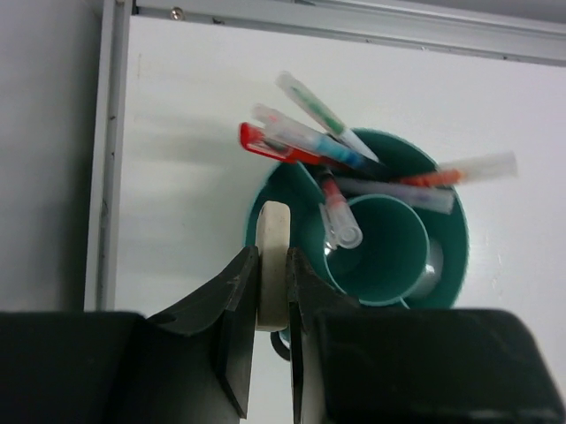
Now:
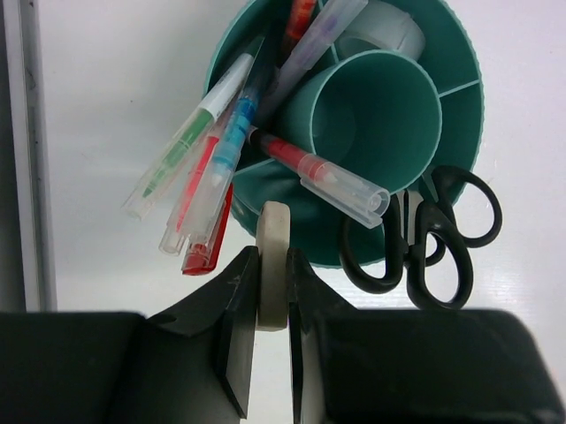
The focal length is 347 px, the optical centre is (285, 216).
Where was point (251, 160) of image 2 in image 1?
hidden
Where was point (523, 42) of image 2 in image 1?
[504, 159]
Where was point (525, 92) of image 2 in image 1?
[514, 197]
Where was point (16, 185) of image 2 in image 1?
[86, 295]
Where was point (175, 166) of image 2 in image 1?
hidden
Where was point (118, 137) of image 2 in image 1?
[172, 254]
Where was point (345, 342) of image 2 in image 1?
on the gripper
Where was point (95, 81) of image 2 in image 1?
[158, 212]
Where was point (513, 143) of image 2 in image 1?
[512, 241]
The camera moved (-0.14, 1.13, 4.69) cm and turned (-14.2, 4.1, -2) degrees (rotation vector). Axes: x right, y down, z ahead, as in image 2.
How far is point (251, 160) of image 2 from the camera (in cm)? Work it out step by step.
Same point in image 1: hidden, so can't triangulate
Estimated depth ≈ 16.8 cm
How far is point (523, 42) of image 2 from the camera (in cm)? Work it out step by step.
Same point in image 1: (504, 159)
Lens distortion: small
Corrected for the turn = (504, 159) rotated by (14.2, -4.1, 2) degrees = (488, 77)
Parallax in x = 488 - 523 = -35 px
Pixels from centre = 488 - 285 = 203 px
Depth = (focal length · move right - pixels from centre · move ahead) / parallax = (347 · (-0.14) - 203 · 4.69) / (-35) = (-48.58 - 952.07) / (-35) = -1000.65 / (-35) = 28.6 cm
